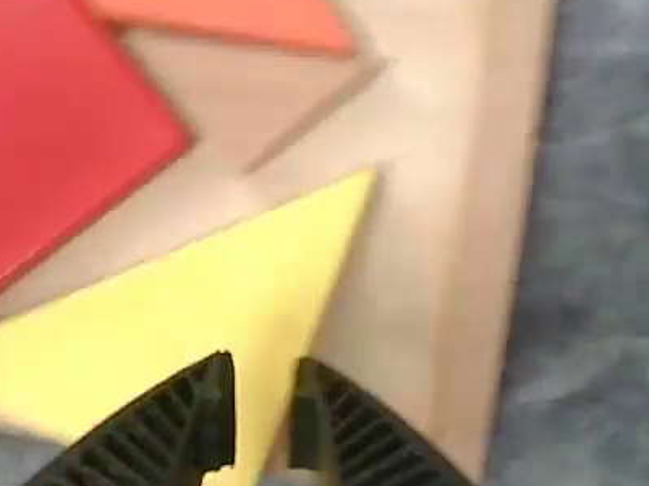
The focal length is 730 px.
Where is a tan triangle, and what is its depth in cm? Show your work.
Location: (246, 99)
Endpoints: (235, 167), (251, 46)
Size in the image = sqrt((251 - 235)^2 + (167 - 46)^2) = 122 px
Physical size: about 2.4 cm
Distance from the camera = focal length * physical size / size in the image = 730 * 2.4 / 122 = 14.4 cm
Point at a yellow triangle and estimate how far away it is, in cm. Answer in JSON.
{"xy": [55, 368], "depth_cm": 15.1}
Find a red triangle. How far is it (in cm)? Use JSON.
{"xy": [52, 125], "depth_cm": 14.7}
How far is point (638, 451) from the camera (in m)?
0.147
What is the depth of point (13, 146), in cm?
14.8
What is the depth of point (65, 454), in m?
0.098
